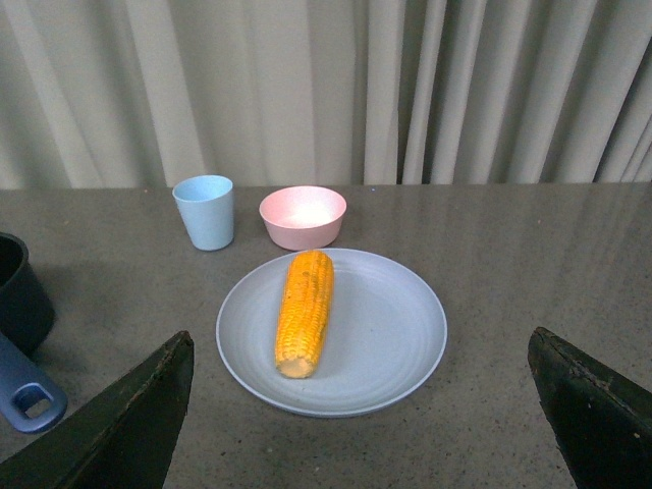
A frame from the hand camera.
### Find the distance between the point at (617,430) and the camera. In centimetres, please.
7.3 cm

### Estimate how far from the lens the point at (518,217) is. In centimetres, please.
62.2 cm

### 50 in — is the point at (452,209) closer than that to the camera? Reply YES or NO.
YES

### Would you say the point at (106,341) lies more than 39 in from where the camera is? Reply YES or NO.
NO

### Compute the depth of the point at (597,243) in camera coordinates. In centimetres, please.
55.8 cm

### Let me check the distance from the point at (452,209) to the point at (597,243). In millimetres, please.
203 mm

